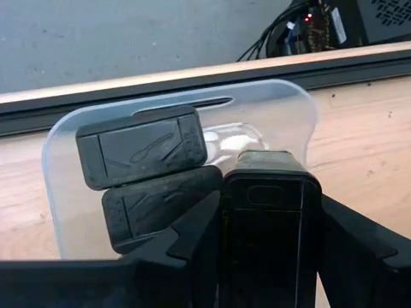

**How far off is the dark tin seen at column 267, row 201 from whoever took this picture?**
approx. 79mm

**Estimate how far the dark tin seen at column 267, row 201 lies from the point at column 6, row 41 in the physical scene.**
approx. 1295mm

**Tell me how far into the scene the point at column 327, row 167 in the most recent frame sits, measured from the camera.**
approx. 226mm

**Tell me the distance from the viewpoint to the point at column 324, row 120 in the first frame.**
approx. 228mm

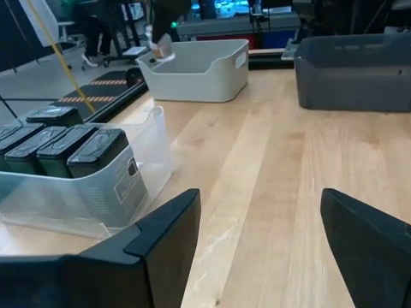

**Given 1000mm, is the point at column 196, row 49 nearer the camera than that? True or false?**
true

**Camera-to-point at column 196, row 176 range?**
approx. 340mm

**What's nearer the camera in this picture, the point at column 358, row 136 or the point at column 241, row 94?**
the point at column 358, row 136

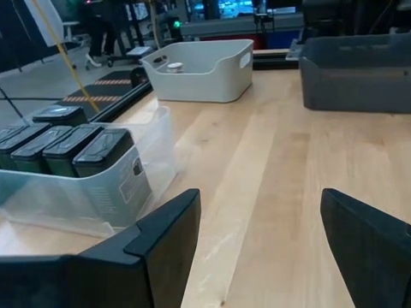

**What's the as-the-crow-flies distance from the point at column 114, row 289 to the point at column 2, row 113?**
approx. 4125mm

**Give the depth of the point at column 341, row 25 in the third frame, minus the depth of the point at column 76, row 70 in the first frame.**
-546mm

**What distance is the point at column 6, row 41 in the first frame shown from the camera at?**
approx. 1068mm

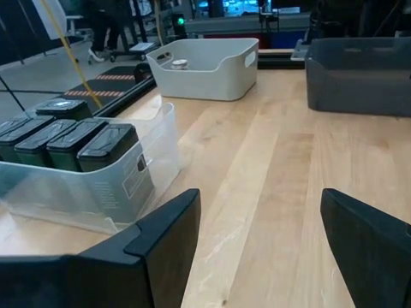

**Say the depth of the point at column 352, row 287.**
approx. 79mm

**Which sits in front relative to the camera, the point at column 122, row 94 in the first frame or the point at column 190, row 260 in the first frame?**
the point at column 190, row 260 in the first frame

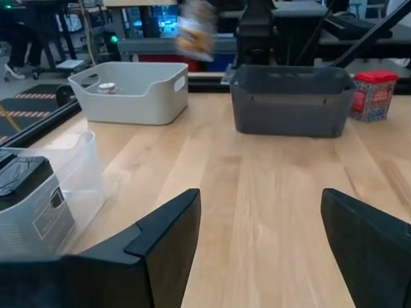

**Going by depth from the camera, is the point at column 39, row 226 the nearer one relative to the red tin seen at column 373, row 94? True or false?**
true

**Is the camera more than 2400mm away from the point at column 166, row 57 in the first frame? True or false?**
false

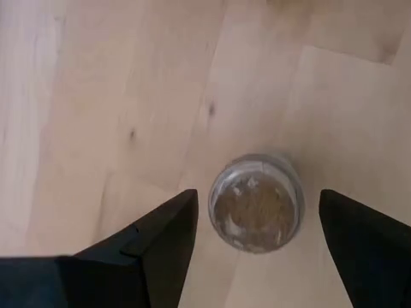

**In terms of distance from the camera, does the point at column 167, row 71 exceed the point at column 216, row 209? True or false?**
true

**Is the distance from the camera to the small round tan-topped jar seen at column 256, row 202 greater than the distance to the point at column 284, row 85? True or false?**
false

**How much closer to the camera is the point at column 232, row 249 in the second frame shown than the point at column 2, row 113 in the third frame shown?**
3193mm

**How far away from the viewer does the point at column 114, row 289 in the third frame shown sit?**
approx. 50mm

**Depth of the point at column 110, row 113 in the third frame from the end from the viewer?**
approx. 521mm

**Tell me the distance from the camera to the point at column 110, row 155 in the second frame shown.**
approx. 258mm

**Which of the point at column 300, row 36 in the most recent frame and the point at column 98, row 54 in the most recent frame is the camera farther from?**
the point at column 98, row 54 in the most recent frame

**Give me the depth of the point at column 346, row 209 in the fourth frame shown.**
approx. 81mm

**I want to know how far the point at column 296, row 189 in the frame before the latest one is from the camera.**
approx. 328mm

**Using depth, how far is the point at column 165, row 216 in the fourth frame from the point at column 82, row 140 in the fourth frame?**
approx. 215mm

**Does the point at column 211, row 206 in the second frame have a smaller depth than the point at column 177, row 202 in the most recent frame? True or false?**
false

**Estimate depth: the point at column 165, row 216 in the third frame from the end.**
approx. 81mm

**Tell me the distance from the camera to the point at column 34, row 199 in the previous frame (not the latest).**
approx. 231mm

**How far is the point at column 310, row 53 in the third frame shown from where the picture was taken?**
approx. 497mm

